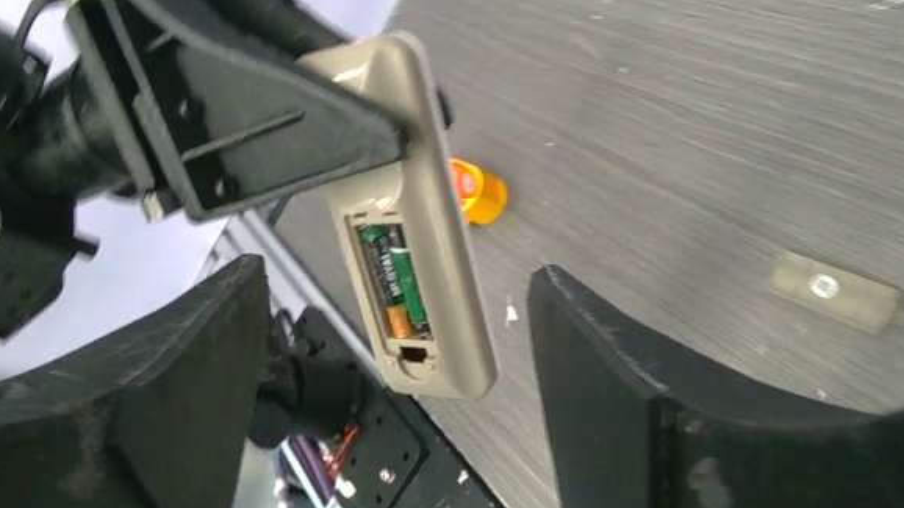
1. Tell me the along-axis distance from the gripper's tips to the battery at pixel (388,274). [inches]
1.9in.
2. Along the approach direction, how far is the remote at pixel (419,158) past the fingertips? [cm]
Something like 6.4cm.
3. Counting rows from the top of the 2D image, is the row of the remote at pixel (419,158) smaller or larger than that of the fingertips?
The row number is smaller for the remote at pixel (419,158).
